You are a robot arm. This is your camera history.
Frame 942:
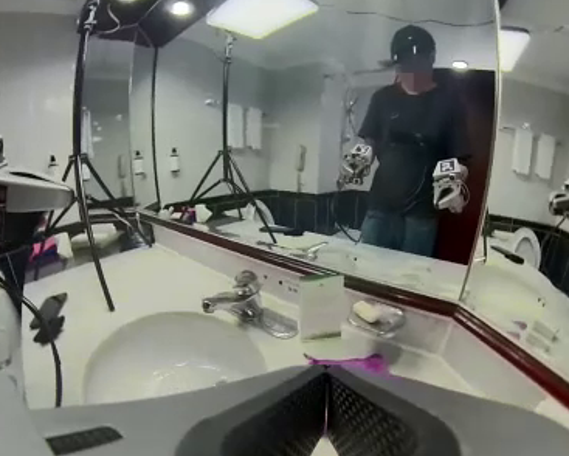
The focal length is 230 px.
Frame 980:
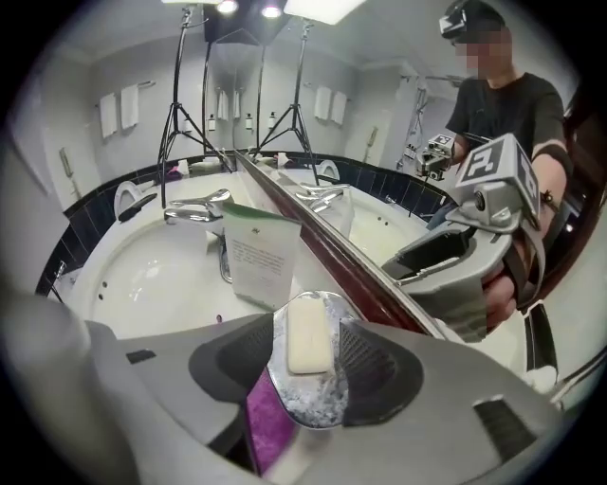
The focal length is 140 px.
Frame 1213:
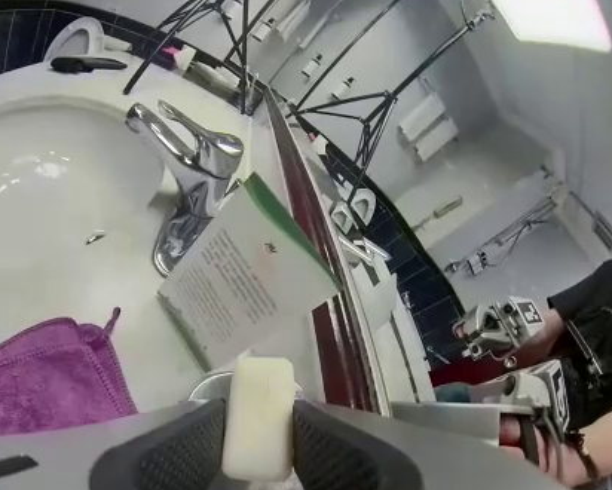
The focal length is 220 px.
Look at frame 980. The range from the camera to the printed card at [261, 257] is 15.2 cm.
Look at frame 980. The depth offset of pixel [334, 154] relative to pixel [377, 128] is 45.3 cm.
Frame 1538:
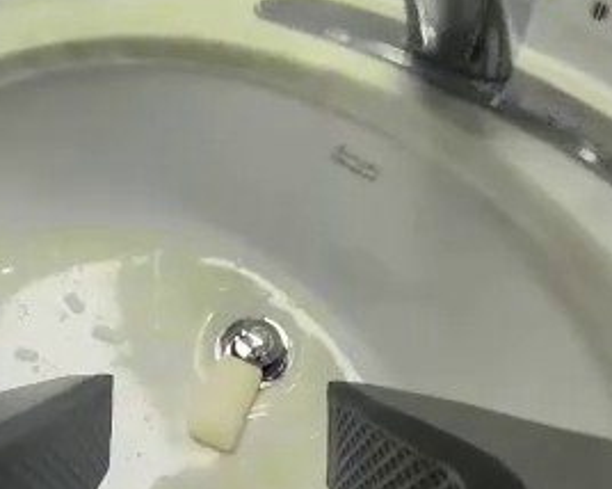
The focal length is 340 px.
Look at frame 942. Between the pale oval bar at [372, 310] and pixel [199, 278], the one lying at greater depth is pixel [199, 278].
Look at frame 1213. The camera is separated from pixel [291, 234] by 13.5 cm.
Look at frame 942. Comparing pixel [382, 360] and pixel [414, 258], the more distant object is pixel [414, 258].
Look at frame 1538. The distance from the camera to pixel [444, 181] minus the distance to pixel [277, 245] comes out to -8.8 cm.
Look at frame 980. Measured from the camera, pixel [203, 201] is 22.2 cm away.
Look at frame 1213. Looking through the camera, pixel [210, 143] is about 23.0 cm away.
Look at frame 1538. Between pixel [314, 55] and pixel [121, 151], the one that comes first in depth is pixel [314, 55].
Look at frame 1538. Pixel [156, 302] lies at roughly 21.5 cm from the camera.
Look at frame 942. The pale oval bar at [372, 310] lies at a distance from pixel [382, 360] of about 9.9 cm.
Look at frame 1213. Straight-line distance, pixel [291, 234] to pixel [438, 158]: 207.7 cm.
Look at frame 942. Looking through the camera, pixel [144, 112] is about 143.6 cm away.
